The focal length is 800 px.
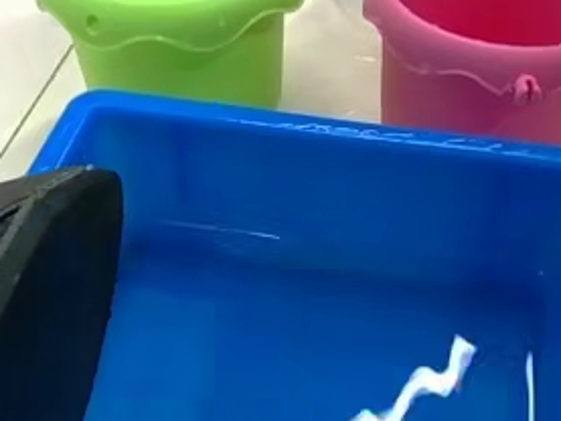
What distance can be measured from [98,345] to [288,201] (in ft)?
0.68

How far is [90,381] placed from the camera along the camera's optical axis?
0.287 feet

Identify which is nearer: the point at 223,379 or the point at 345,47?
the point at 223,379

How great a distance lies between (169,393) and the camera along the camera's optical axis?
28.0 centimetres

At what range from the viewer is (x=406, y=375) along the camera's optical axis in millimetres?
280

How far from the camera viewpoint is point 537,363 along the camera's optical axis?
274 mm

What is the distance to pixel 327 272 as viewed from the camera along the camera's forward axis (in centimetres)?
31.6

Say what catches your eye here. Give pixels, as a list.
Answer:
- pink bucket (503, 27)

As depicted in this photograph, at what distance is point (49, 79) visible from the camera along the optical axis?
42.9 cm

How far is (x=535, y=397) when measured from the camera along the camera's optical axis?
26.6cm

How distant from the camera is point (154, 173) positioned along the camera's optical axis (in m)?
0.30

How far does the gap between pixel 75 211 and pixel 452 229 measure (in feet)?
0.74

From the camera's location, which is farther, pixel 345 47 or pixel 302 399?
pixel 345 47

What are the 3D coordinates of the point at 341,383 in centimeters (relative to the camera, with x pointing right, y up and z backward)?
(2.2, -6.1, -28.0)

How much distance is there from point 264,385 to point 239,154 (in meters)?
0.08

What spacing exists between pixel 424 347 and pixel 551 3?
0.17 m

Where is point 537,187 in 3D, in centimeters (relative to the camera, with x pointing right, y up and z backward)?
(8.9, 0.8, -27.0)
